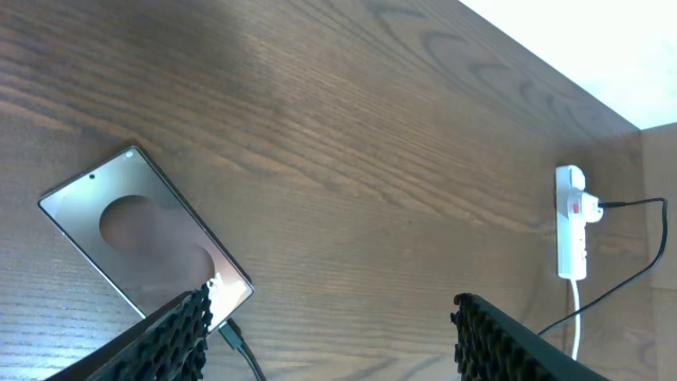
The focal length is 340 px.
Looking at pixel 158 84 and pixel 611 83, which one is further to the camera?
pixel 611 83

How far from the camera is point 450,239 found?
477 mm

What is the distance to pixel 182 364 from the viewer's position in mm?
81

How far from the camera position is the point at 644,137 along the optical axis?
913 mm

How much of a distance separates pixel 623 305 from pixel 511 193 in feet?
1.497

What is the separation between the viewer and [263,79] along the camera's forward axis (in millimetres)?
355

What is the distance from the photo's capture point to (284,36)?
1.227ft

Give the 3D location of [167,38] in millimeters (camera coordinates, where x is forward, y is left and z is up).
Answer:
(310, 158, 139)

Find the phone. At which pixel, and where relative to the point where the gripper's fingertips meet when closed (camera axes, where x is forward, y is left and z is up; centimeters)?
[143,233], offset (18.0, 15.9, 0.0)

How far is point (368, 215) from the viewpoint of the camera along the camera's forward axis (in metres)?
0.408

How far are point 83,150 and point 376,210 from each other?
29.0 cm

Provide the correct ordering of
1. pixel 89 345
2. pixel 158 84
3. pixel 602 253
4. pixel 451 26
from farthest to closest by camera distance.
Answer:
pixel 602 253 > pixel 451 26 > pixel 158 84 > pixel 89 345

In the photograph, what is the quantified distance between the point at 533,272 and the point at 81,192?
62.5cm

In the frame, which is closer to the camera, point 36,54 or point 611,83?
point 36,54

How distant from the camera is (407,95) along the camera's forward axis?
1.524 feet

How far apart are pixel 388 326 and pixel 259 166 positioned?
237 mm

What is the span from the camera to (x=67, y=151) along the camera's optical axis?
262 mm

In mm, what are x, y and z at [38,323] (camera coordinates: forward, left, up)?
(242, 215, -94)
